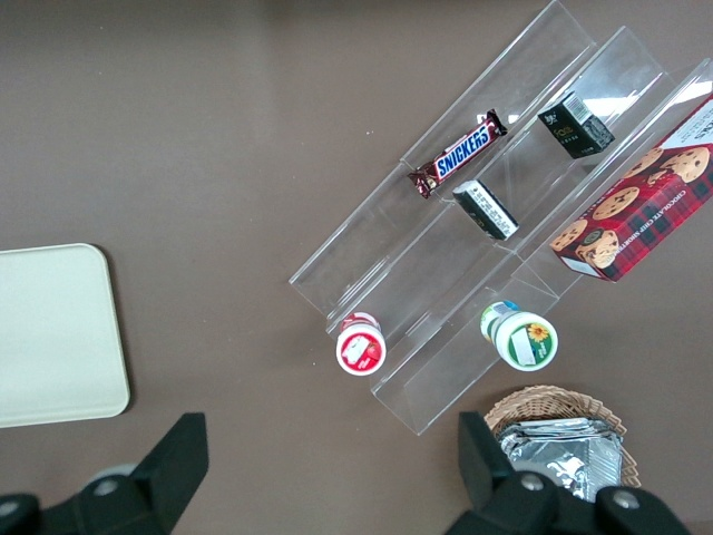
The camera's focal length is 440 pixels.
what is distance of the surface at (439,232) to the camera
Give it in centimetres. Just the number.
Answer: 61.2
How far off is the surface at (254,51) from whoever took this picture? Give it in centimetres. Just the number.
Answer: 58.6
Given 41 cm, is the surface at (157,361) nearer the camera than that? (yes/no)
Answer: No.
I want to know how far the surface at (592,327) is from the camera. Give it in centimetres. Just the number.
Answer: 63.5
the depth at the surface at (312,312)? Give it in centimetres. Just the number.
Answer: 63.2
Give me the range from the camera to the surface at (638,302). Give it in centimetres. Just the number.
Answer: 63.0
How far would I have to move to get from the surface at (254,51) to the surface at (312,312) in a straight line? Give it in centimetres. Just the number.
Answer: 36.0
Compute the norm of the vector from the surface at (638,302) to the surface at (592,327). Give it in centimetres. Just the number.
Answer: 7.3
